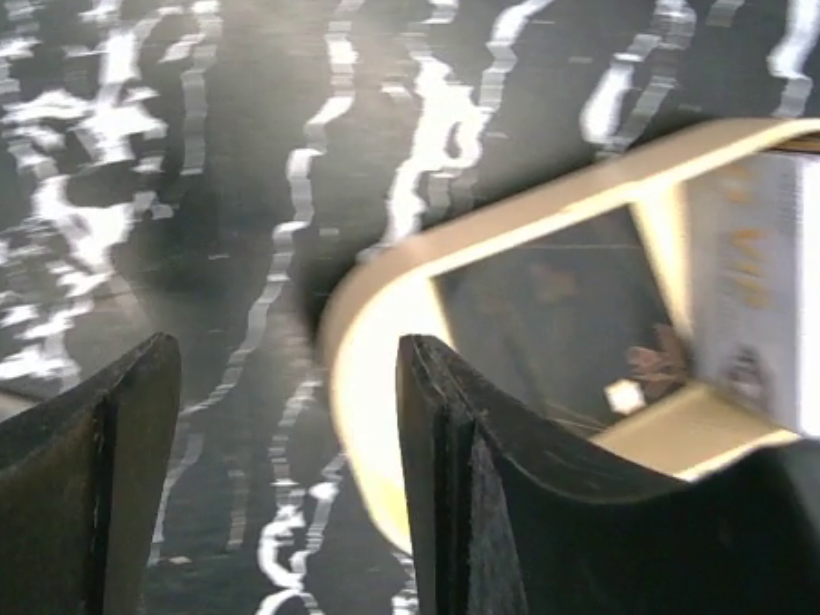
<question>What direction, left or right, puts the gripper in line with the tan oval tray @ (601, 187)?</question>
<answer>Right, that's it.</answer>
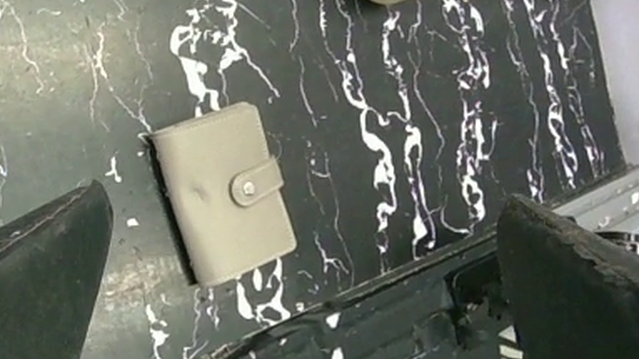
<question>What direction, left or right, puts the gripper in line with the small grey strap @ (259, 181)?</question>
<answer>Left, that's it.</answer>
